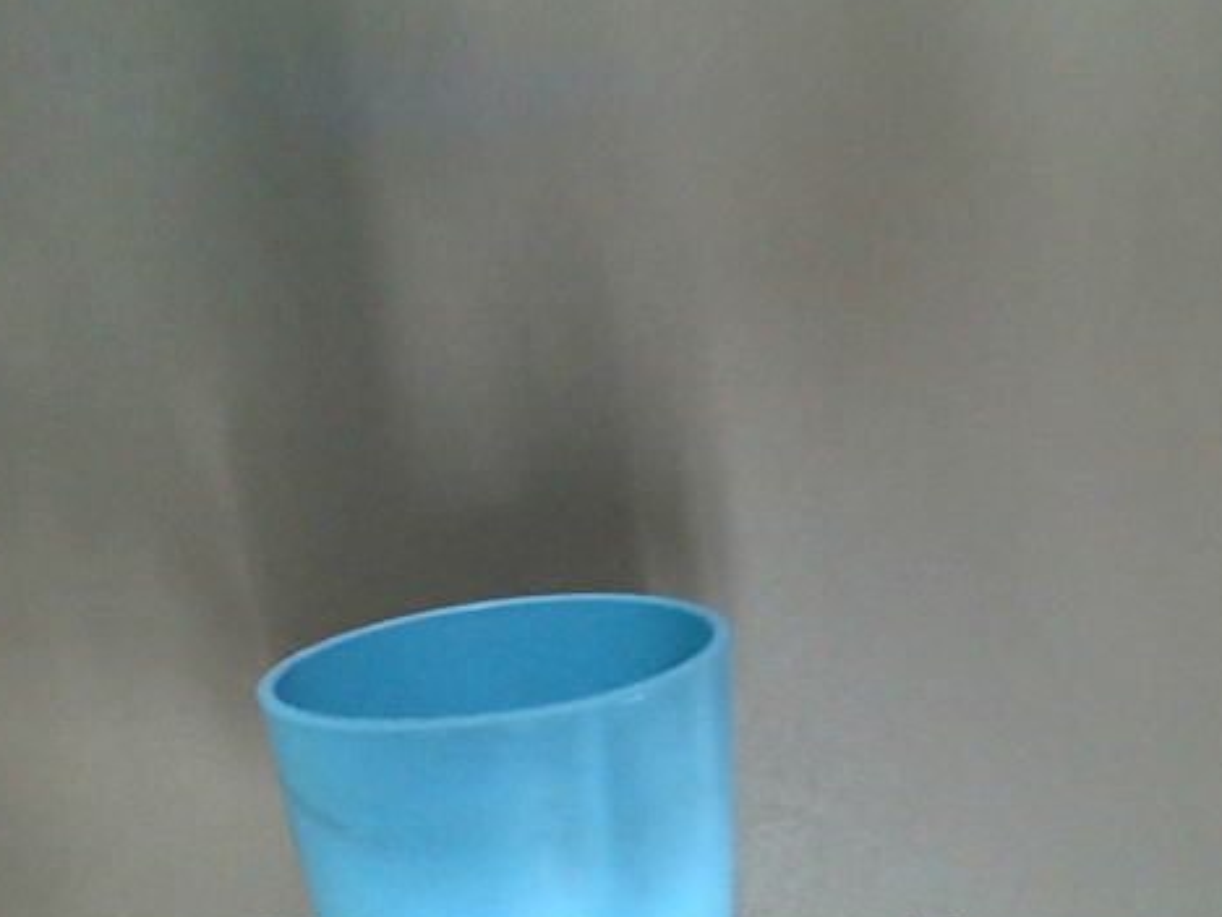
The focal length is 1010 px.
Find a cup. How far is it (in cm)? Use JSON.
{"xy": [505, 772], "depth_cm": 13.8}
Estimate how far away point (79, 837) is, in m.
0.20
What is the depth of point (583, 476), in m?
0.21
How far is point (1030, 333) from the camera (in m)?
0.22
